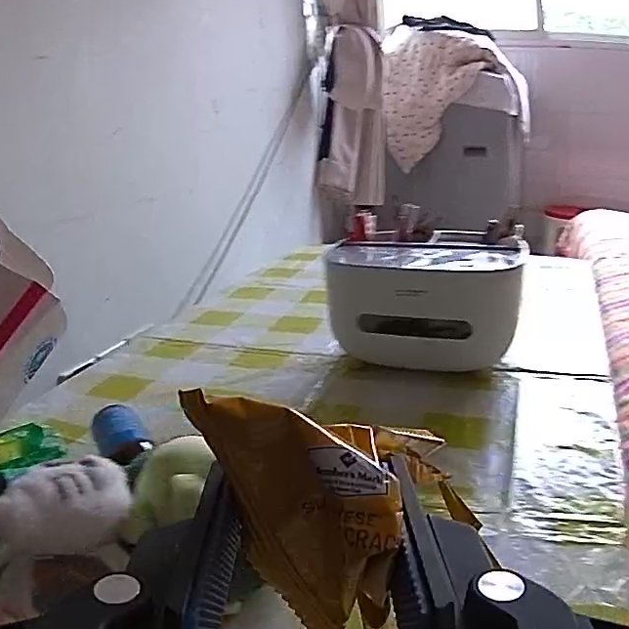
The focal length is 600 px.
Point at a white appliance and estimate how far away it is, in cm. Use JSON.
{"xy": [426, 306], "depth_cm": 55.7}
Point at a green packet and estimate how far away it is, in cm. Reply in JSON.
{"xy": [25, 442], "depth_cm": 42.3}
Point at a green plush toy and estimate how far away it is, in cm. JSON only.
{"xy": [182, 472], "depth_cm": 28.4}
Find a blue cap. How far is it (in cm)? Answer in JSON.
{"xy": [118, 428], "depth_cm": 44.2}
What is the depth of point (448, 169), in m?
2.144
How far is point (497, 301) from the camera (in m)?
0.543
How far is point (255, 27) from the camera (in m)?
1.387
